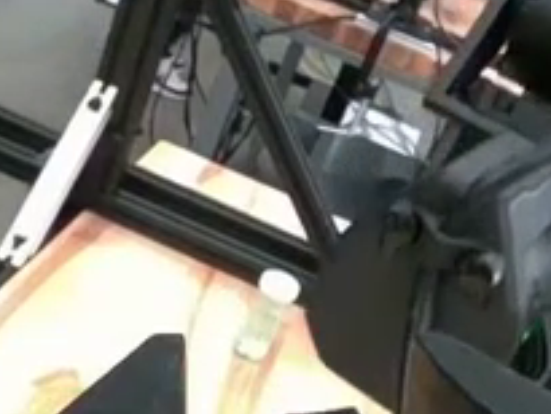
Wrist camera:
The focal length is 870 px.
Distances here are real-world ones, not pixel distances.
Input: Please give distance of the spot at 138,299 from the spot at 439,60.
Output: It comes to 1128 mm.
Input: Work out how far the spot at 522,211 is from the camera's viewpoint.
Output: Maybe 234 mm.
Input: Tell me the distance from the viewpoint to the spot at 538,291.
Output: The depth is 248 mm.
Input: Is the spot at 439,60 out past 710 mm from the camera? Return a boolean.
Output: True
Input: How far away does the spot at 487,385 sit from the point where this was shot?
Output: About 92 mm.
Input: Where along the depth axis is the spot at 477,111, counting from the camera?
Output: It's about 279 mm away.
